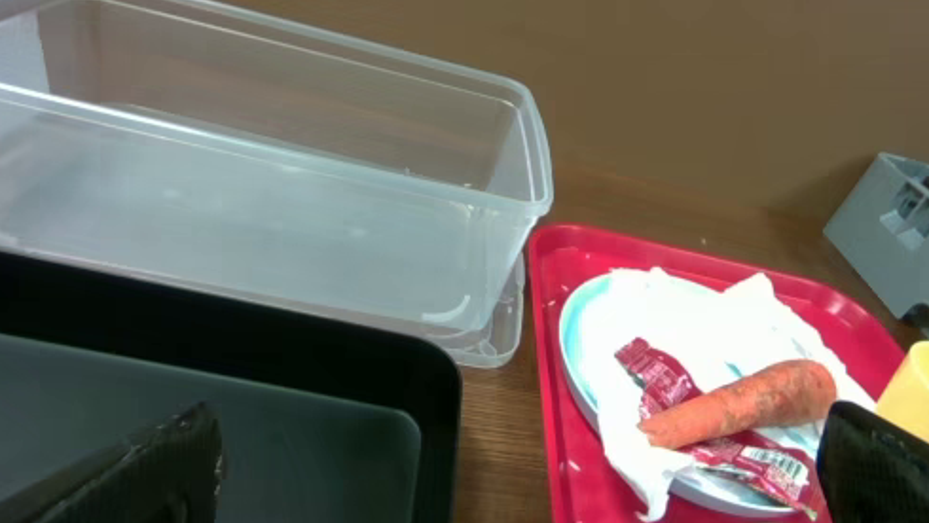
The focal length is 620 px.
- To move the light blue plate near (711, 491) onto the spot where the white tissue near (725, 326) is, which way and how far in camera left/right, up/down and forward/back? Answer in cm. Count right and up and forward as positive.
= +4.6, +5.6, +12.5
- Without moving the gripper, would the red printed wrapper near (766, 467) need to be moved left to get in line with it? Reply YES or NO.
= YES
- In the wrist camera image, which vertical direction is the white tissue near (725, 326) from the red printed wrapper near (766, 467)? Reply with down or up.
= up
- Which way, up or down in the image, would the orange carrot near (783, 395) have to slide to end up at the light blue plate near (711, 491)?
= down
